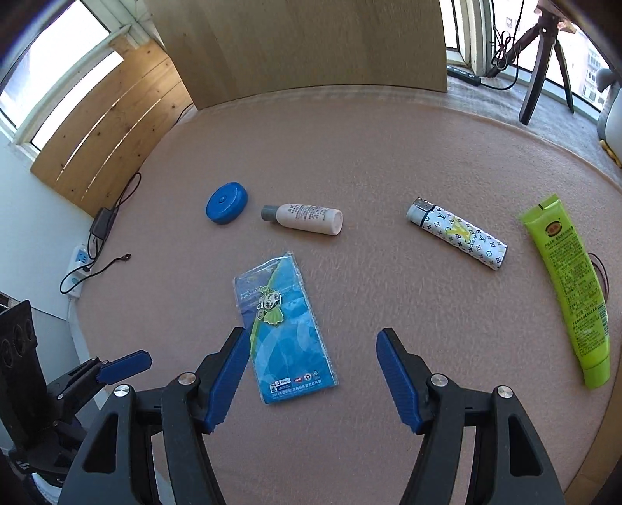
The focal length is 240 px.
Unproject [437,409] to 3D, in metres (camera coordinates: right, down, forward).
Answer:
(0.039, 0.044, 0.059)

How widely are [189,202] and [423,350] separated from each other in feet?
1.04

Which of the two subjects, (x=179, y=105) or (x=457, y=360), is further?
(x=179, y=105)

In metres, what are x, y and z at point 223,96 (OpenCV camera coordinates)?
(-0.193, -0.378, 0.395)

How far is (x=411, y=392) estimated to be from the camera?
0.07 meters

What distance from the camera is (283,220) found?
7.76 inches

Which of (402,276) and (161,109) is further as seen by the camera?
(161,109)

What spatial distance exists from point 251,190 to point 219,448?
258mm

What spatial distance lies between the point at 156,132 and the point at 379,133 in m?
0.57

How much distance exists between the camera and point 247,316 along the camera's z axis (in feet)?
0.60

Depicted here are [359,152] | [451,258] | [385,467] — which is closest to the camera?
[385,467]

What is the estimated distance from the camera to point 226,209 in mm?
230

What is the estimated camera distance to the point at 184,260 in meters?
0.24

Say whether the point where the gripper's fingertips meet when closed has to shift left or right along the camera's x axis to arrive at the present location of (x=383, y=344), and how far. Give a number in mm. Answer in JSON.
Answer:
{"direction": "right", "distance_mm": 32}

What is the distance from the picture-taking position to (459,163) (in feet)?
0.58

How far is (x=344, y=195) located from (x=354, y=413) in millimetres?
174

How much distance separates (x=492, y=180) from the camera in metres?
0.16

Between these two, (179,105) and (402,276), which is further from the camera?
(179,105)

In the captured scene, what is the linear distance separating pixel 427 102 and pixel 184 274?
1.166 ft

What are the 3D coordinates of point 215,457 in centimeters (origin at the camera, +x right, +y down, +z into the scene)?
(-8.5, 16.5, 14.9)

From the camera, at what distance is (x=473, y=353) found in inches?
4.92

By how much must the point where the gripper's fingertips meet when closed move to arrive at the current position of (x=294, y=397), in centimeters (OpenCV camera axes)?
(-1.4, 5.2, 2.1)

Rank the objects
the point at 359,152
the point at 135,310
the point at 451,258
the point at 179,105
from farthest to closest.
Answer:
the point at 179,105, the point at 135,310, the point at 359,152, the point at 451,258

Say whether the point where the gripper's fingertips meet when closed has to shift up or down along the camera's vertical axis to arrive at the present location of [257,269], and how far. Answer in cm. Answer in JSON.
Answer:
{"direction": "up", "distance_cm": 3.7}

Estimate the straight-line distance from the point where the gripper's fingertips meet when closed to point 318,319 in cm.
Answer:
4.1

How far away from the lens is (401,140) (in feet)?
0.68

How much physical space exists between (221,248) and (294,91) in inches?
11.83
